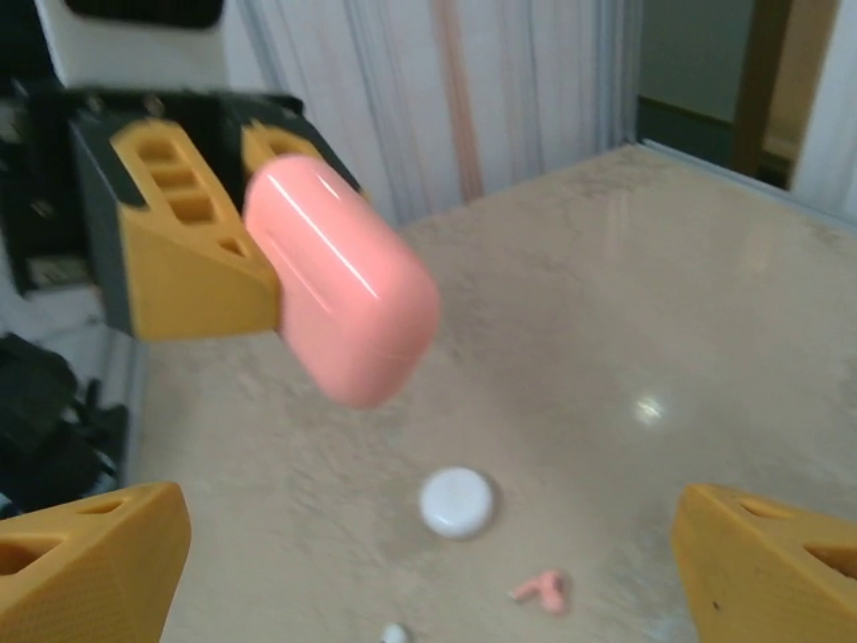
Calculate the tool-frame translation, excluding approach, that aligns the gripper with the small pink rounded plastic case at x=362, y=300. You'd move 15mm left and 30mm up.
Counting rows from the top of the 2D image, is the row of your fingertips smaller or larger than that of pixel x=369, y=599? The row number is smaller for the fingertips.
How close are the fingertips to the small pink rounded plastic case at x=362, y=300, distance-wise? Around 44mm, I'd say.
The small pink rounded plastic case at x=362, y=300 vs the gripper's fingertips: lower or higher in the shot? In the shot, the small pink rounded plastic case at x=362, y=300 appears higher than the gripper's fingertips.
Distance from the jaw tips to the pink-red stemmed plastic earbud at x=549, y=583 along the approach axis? 141mm.
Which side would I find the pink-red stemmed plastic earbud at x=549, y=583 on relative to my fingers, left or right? I'd say right.
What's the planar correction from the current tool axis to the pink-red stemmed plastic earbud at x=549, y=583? It's 69mm right and 203mm down.
